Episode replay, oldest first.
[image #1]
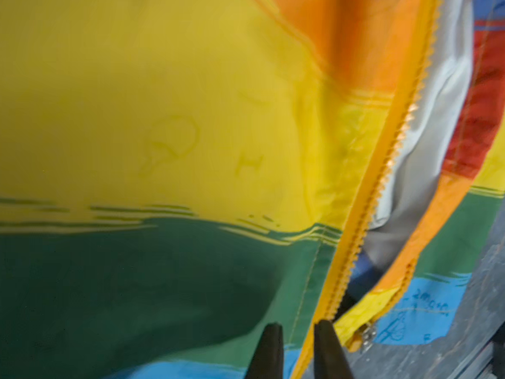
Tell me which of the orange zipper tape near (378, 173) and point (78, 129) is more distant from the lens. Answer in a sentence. That would be the orange zipper tape near (378, 173).
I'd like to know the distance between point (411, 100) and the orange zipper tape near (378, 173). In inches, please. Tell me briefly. About 1.0 inches, straight-line.
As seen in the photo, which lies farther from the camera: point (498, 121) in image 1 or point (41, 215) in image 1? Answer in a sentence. I'd go with point (498, 121) in image 1.
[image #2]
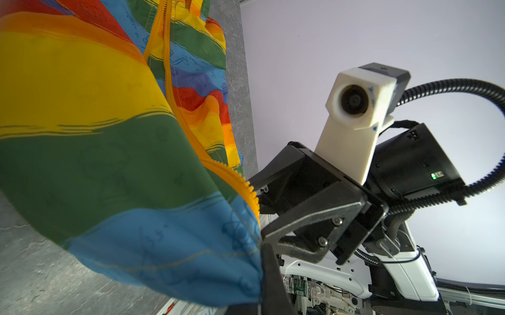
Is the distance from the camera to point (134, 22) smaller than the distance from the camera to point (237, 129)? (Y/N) Y
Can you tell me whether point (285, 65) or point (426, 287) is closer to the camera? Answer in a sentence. That's point (426, 287).
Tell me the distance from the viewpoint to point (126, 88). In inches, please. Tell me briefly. 4.2 inches, roughly.
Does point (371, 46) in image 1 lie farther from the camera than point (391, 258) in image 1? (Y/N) N
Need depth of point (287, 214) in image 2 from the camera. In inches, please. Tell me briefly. Around 4.3 inches.
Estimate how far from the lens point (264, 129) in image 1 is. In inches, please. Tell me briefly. Approximately 3.1 inches.
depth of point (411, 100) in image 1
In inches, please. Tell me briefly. Around 3.3 inches.
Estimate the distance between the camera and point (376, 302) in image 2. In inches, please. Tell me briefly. Somewhere near 13.7 inches.
